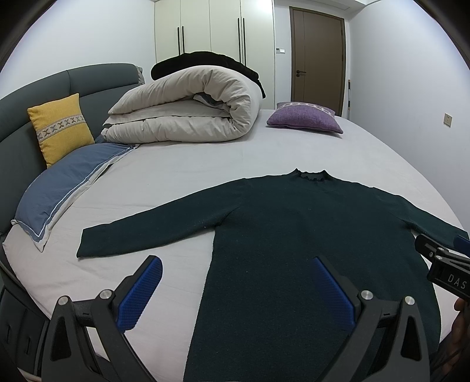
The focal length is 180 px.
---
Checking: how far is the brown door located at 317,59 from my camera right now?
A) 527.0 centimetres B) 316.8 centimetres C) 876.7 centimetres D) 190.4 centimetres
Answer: D)
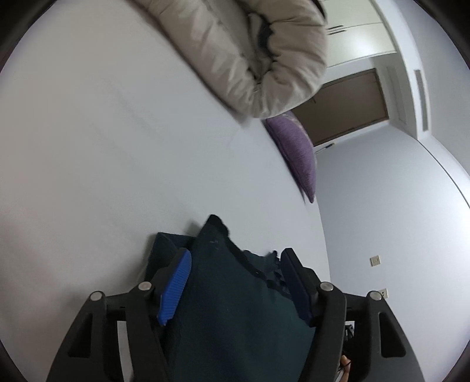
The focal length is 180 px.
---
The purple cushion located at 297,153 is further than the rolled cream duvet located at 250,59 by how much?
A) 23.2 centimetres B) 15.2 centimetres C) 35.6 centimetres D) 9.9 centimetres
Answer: C)
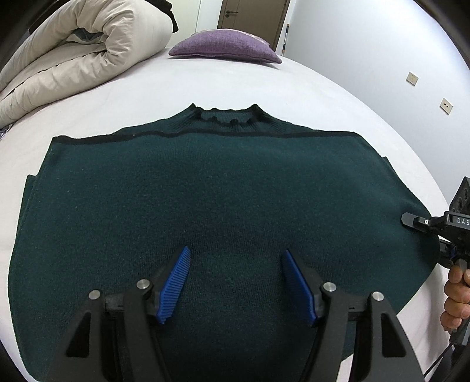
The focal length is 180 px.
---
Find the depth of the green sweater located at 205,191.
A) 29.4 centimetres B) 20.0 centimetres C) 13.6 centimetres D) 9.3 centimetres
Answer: C)
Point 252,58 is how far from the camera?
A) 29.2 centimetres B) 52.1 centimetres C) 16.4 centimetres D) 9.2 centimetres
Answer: B)
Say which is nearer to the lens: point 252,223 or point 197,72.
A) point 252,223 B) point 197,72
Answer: A)
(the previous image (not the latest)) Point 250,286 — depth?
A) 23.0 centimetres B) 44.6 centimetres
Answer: A)
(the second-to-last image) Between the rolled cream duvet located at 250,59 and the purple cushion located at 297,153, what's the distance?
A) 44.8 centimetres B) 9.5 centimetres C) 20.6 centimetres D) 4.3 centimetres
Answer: A)
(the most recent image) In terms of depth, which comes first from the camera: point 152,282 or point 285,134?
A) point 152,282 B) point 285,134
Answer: A)
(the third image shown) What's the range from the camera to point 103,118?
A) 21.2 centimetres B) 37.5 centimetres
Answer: A)
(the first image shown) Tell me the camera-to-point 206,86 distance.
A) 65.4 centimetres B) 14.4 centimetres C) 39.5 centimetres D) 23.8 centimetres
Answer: A)
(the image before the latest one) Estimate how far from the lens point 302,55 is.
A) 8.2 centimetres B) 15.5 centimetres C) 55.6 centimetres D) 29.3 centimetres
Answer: D)
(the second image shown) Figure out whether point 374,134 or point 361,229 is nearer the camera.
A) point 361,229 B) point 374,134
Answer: A)
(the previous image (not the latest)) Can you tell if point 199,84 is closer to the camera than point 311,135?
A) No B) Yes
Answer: B)
